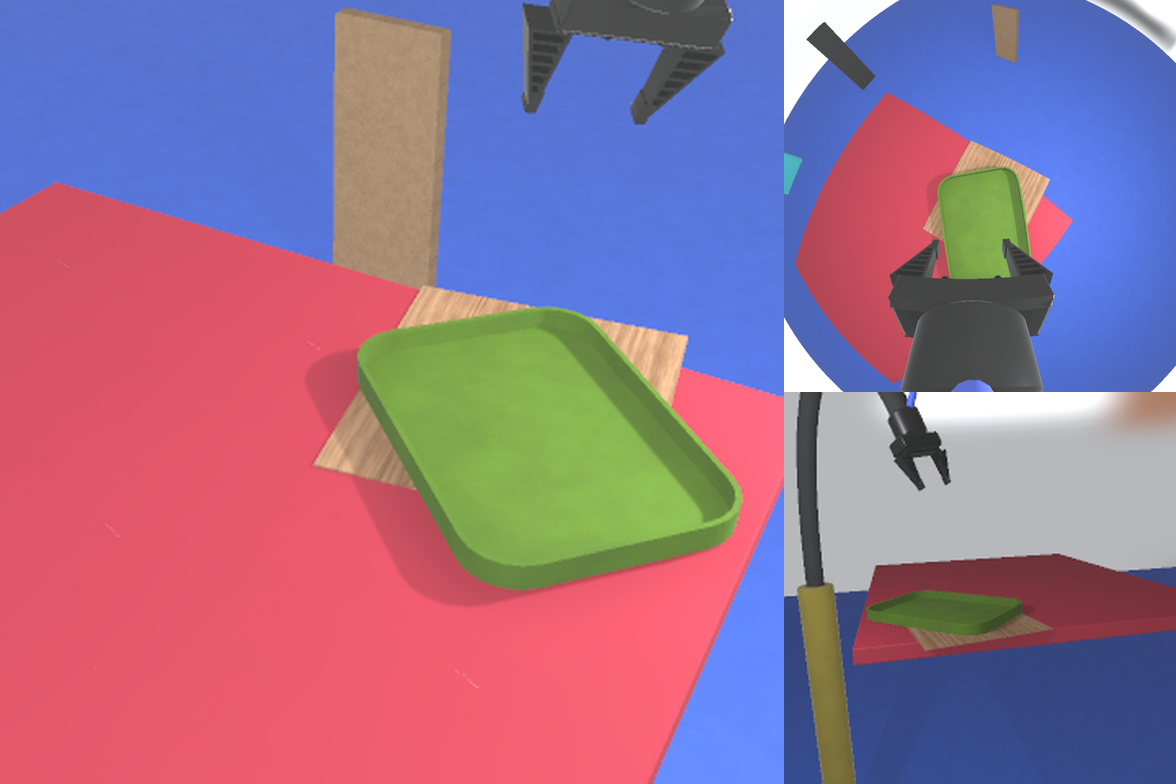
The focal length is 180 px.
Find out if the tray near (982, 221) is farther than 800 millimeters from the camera No.
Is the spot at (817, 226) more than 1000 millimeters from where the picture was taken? No.
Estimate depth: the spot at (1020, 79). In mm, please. 1367
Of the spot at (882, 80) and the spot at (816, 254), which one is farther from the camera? spot at (882, 80)
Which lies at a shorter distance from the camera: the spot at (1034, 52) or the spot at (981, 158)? spot at (981, 158)
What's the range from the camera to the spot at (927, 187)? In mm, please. 454
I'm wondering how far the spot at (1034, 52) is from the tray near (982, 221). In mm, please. 1932
